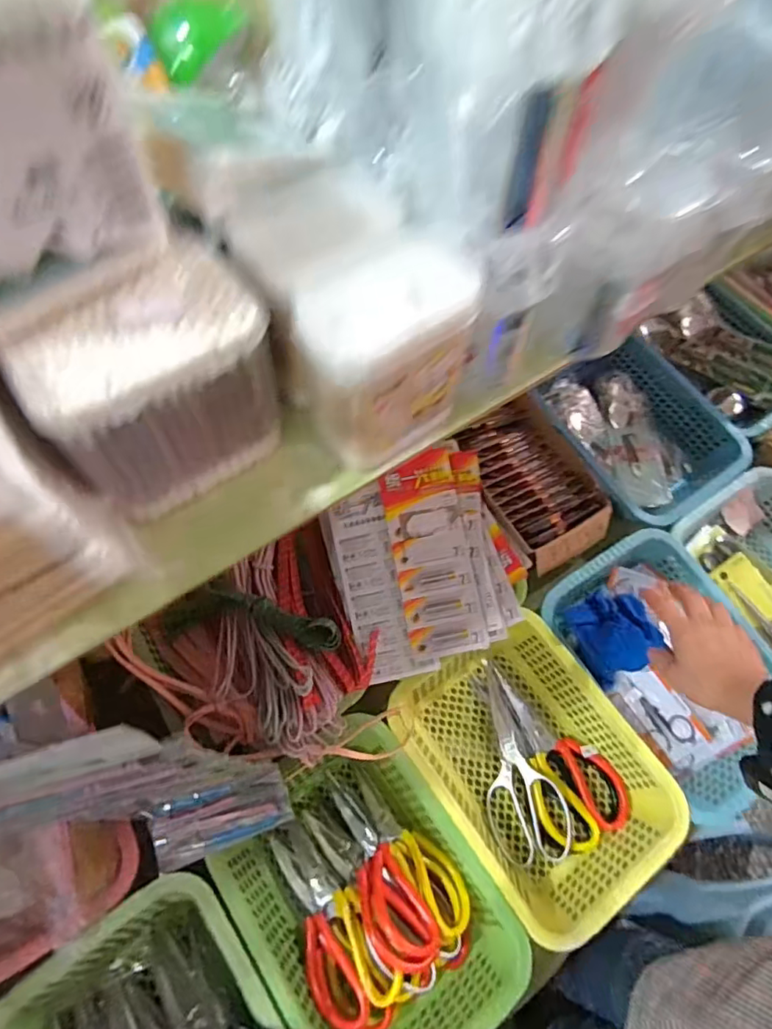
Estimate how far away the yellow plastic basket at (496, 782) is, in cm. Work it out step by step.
Endpoints: (453, 657), (622, 908)
Actual span: about 35.2 cm
Apparent span = sqrt((622 - 453)^2 + (908 - 657)^2) = 303 px
Focal length: about 540 px
Depth = focal length * actual span / apparent span = 540 * 35.2 / 303 = 62.7 cm
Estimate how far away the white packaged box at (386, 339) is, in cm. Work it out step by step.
Endpoints: (381, 244), (381, 465)
Actual span: about 8.8 cm
Apparent span = 465 - 244 = 221 px
Depth = focal length * actual span / apparent span = 540 * 8.8 / 221 = 21.5 cm
